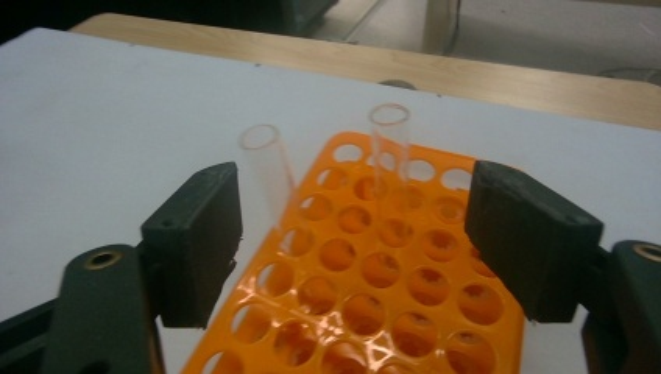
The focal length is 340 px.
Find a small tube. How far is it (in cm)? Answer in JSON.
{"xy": [261, 142], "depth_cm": 12.7}
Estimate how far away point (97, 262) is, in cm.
6.6
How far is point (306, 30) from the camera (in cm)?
171.2
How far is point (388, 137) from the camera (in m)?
0.128
